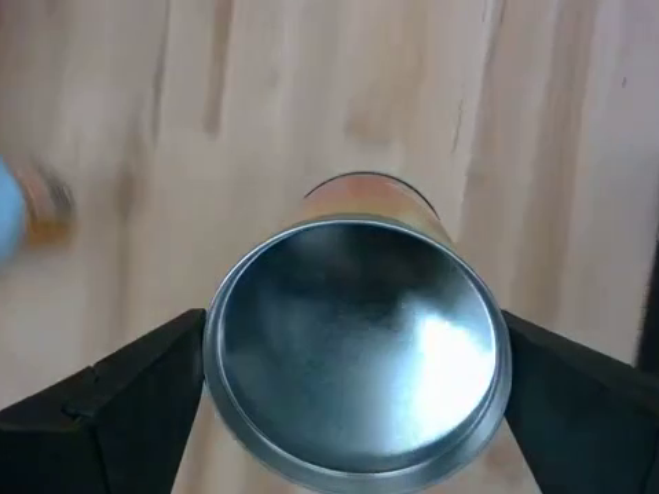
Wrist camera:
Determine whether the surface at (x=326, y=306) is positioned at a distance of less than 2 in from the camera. Nope
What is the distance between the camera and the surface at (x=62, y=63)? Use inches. About 11.8 in
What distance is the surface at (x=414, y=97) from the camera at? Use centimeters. About 31.3 cm
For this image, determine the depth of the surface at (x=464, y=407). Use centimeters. About 9.6 cm
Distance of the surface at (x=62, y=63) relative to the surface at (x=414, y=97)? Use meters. About 0.246 m
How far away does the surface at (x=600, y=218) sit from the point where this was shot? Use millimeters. About 324 mm
